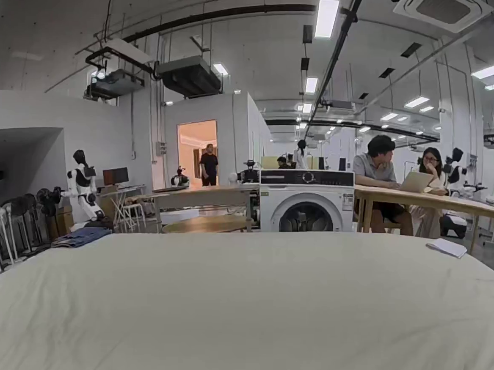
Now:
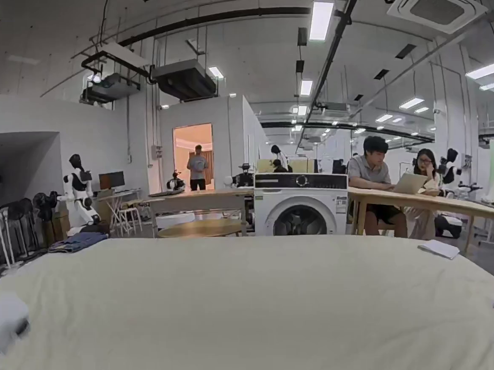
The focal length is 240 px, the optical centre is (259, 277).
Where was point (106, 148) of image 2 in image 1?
[110, 144]
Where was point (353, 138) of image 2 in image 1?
[358, 136]
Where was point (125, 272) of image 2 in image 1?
[129, 267]
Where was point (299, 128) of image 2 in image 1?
[303, 126]
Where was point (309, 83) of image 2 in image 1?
[314, 81]
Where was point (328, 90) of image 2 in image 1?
[333, 88]
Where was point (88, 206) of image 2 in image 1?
[91, 202]
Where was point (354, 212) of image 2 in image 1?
[360, 211]
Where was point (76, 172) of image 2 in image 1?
[80, 168]
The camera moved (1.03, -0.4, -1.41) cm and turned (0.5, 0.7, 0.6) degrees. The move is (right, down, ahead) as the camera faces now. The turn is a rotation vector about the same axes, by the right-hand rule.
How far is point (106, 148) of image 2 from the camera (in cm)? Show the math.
Same point in image 1: (110, 144)
Lens distortion: too large to triangulate
Depth by eye ≈ 455.5 cm
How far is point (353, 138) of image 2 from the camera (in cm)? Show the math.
Same point in image 1: (358, 136)
Lens distortion: too large to triangulate
Depth by eye ≈ 680.7 cm
